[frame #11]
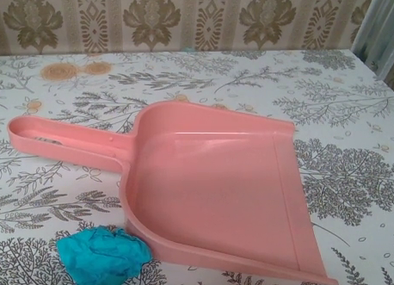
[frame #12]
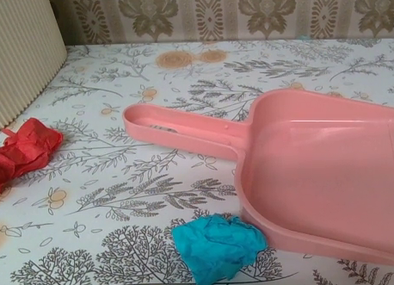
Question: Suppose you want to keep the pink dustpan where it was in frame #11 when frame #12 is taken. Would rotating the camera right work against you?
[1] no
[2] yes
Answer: 1

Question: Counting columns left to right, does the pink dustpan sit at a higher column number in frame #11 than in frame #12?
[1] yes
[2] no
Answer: 2

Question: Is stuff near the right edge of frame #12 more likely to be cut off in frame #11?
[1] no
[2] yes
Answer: 1

